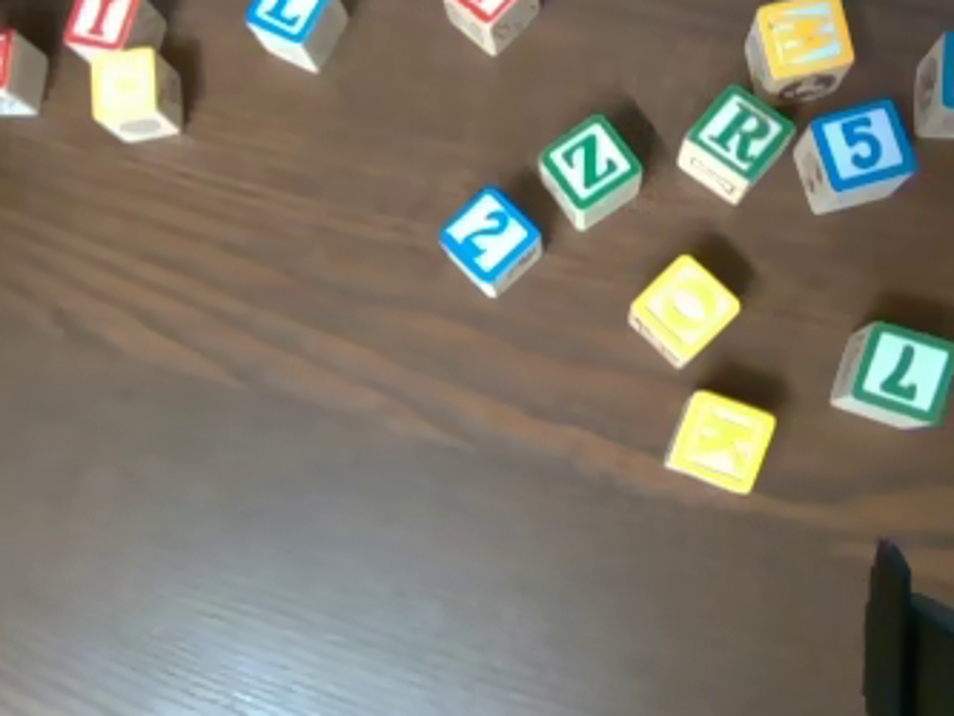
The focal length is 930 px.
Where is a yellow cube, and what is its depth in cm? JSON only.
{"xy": [723, 433], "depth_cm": 34.0}
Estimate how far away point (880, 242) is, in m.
0.364
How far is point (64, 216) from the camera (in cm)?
44.5
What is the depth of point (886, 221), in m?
0.365
